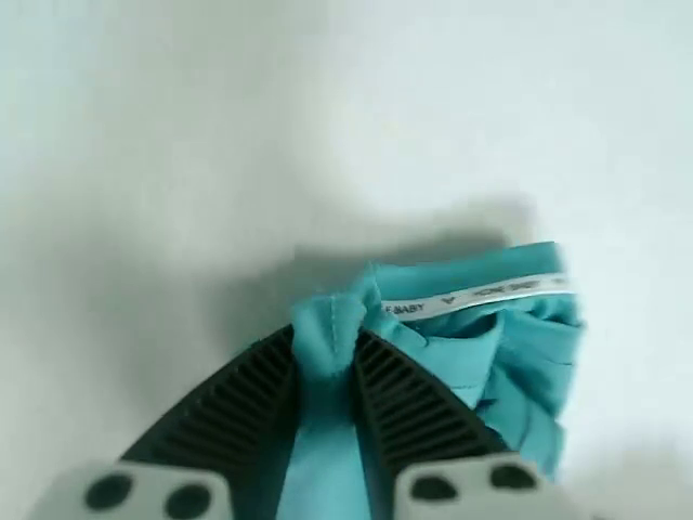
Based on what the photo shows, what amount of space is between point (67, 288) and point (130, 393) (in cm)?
5.5

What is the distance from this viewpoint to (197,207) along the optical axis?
220mm

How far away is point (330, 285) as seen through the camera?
0.232m

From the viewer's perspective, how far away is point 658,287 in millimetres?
255

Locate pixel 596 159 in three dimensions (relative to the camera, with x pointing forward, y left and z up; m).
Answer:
(0.242, -0.117, 0.050)

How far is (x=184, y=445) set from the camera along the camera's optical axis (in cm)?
8.7

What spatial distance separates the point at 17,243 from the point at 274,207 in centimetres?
11.0

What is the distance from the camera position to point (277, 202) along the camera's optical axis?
0.224 metres

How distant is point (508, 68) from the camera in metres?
0.230

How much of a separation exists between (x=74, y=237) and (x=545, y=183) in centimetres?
21.9

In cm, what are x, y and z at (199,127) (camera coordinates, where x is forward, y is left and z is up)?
(21.6, 7.0, 5.9)

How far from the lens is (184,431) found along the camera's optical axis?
8.9 centimetres

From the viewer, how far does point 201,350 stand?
0.744ft

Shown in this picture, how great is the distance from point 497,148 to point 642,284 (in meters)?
0.105

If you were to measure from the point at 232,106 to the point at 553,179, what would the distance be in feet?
0.512

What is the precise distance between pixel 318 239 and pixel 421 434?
14.7 cm

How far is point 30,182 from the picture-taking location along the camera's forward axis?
209 millimetres

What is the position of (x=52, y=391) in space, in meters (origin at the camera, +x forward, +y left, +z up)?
(0.219, 0.137, -0.059)
